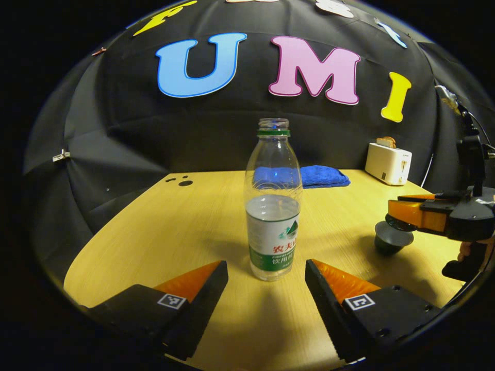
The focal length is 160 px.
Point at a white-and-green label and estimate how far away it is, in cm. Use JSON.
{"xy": [271, 235], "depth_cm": 15.8}
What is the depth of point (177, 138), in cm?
48.9
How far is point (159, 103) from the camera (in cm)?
39.6
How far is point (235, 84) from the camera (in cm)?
41.2
